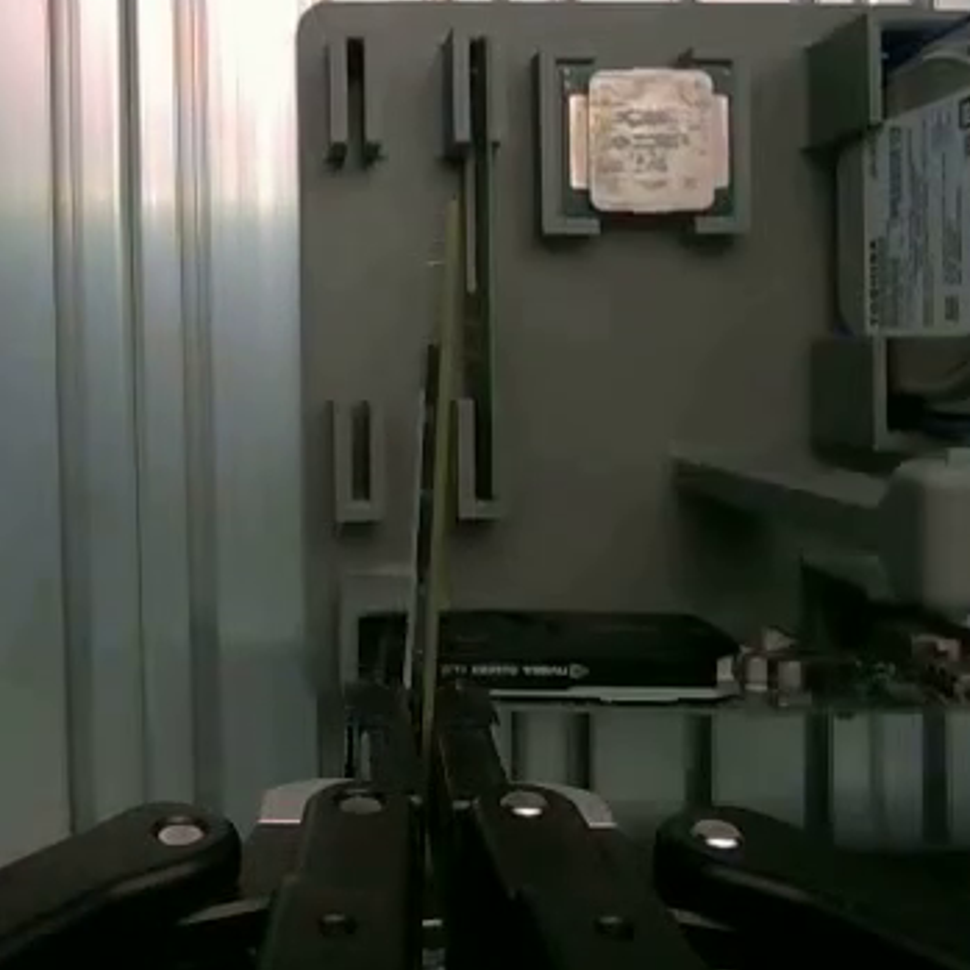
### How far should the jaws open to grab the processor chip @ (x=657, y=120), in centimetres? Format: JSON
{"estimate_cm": 4.3}

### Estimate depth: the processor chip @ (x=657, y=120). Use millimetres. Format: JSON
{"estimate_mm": 332}

